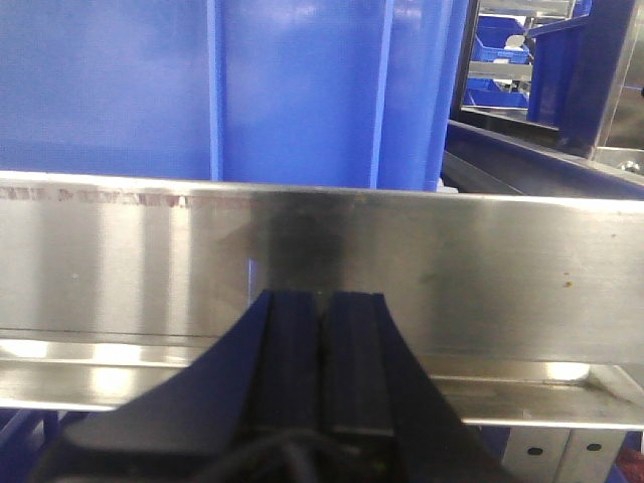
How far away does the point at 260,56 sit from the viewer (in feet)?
0.648

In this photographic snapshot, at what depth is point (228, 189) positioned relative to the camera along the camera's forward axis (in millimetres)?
186

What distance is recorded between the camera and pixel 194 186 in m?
0.186

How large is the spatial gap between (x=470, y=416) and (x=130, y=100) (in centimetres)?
18.7

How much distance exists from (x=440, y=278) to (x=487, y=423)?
0.202 feet

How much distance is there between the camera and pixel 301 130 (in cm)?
21.4

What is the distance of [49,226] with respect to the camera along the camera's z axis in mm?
191

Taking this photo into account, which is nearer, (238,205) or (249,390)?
(249,390)

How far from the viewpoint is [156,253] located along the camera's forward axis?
19.6cm

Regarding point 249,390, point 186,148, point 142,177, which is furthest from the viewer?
point 186,148

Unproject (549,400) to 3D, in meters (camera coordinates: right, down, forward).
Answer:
(0.099, 0.075, 0.206)

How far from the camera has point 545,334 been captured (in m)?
0.206

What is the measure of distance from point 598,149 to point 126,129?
31.7 cm

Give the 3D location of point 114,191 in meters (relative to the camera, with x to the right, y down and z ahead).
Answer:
(-0.073, -0.010, 0.186)

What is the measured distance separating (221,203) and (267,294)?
82 millimetres

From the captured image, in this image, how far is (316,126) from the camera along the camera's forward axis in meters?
0.215
